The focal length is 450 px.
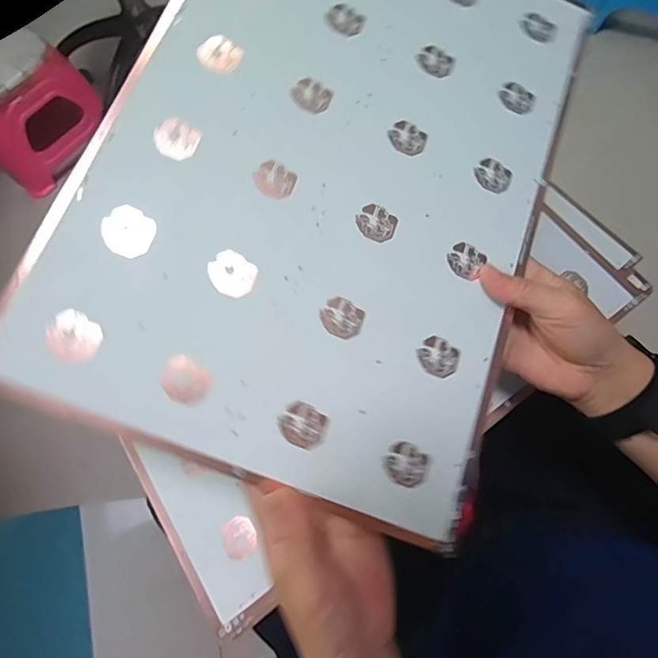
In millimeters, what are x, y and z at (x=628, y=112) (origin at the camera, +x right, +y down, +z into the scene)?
(951, -698, 1389)

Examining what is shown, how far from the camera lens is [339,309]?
0.29m

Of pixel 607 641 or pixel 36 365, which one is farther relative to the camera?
pixel 607 641

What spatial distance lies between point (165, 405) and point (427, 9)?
1.100 ft

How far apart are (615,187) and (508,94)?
1.67 m

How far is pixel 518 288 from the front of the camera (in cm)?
29.7

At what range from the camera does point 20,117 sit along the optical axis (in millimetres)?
839

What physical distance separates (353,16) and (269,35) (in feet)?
0.22

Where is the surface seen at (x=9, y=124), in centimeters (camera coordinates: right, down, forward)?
(-62.6, -40.5, 83.7)

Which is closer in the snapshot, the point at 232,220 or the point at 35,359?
the point at 35,359

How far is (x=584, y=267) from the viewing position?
1.338 ft

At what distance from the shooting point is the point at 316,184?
29.4 cm

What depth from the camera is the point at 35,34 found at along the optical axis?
0.83m

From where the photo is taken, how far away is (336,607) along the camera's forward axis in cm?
26.1

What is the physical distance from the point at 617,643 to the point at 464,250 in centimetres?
24.2

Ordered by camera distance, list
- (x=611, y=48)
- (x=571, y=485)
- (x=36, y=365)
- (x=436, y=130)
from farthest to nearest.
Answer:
(x=611, y=48) → (x=571, y=485) → (x=436, y=130) → (x=36, y=365)

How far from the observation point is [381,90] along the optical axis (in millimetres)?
308

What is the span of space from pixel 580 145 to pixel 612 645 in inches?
66.89

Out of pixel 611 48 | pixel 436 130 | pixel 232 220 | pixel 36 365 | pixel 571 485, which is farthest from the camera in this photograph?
pixel 611 48

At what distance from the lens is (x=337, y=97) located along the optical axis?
0.30 metres

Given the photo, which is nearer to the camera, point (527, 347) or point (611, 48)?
point (527, 347)

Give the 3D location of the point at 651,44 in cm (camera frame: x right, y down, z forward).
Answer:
(85.0, -75.8, 113.5)

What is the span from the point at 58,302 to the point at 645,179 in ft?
6.26
